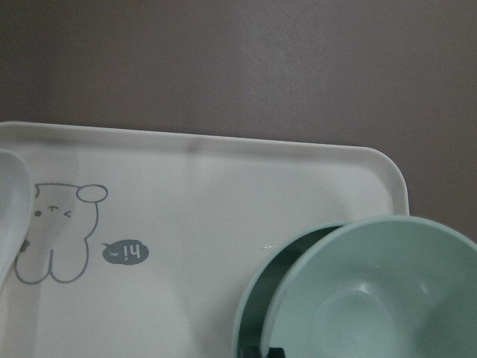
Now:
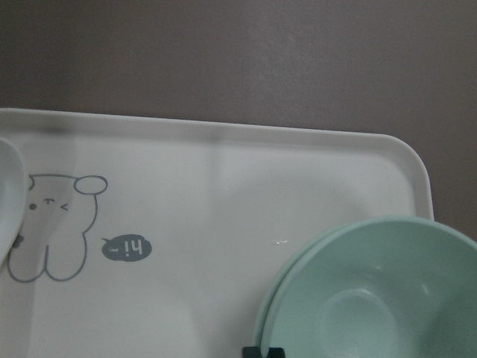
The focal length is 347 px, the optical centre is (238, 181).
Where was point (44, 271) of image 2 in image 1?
[49, 274]
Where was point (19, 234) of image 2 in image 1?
[26, 239]
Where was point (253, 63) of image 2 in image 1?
[245, 77]
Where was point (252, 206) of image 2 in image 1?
[242, 213]
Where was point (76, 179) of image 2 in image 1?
[78, 188]
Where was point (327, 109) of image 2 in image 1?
[314, 122]
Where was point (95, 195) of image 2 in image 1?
[96, 202]
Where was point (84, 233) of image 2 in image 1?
[86, 239]
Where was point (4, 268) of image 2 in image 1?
[12, 271]
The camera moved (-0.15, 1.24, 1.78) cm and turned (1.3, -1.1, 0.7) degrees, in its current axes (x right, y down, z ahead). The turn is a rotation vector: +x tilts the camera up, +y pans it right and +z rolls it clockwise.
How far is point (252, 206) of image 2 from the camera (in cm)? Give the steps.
In image 1: (242, 213)
Lens distortion: small
Corrected for the turn = (242, 213) rotated by (-1.3, 1.1, -0.7) degrees = (249, 221)
Disparity in y = 221 − 206 = 15 px
Pixels from centre = 221 − 181 = 40 px
Depth = (focal length × move down − pixels from centre × move ahead) / disparity = (347 × 1.24 − 40 × 1.78) / 15 = (430.28 − 71.2) / 15 = 359.08 / 15 = 23.9 cm
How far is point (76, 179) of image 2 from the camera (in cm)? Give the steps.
In image 1: (78, 188)
Lens distortion: small
Corrected for the turn = (78, 188) rotated by (-1.3, 1.1, -0.7) degrees = (86, 198)
Disparity in y = 198 − 179 = 19 px
Pixels from centre = 198 − 181 = 17 px
Depth = (focal length × move down − pixels from centre × move ahead) / disparity = (347 × 1.24 − 17 × 1.78) / 19 = (430.28 − 30.26) / 19 = 400.02 / 19 = 21.1 cm
